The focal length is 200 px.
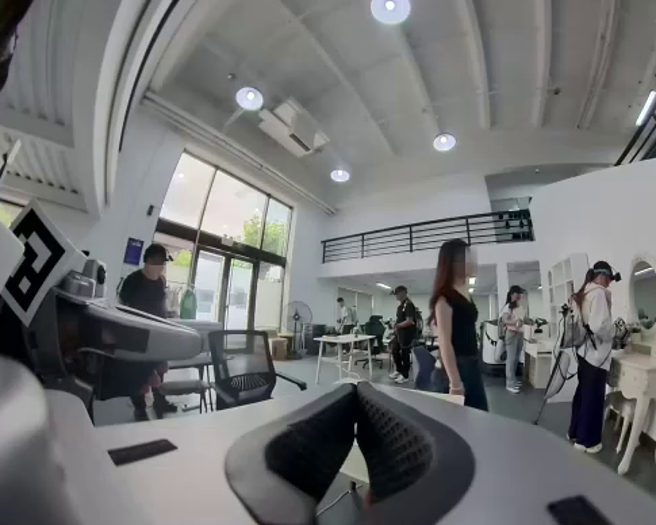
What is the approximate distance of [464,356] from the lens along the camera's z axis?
981 millimetres

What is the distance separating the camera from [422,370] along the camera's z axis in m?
1.823

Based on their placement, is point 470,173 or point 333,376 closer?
point 333,376

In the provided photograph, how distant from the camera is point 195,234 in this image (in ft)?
15.888

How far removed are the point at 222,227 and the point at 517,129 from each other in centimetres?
930.9

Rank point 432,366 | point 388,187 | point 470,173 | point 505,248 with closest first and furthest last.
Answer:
point 432,366 → point 505,248 → point 470,173 → point 388,187

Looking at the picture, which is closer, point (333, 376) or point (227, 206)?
point (333, 376)

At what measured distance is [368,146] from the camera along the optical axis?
6247 mm

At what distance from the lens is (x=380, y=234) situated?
6.584 meters

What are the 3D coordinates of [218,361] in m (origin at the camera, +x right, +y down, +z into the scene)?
(-0.846, 0.726, 1.377)

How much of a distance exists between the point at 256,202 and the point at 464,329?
6644mm

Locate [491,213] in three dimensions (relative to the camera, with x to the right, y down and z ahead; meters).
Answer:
(4.386, -1.454, 4.504)

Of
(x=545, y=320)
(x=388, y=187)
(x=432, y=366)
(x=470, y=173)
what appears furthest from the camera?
(x=388, y=187)

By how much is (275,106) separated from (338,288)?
21.447 feet

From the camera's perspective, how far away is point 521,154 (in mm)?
4144

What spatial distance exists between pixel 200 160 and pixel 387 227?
5.878m

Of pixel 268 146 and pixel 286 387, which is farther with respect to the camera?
pixel 268 146

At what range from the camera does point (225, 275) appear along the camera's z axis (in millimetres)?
5440

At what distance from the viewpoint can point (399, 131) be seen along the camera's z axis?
552.1cm

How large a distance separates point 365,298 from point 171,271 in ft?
23.258

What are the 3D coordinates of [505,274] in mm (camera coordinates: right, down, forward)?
(4289, 203, 3907)

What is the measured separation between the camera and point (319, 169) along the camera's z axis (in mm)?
7366

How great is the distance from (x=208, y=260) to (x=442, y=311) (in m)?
5.592
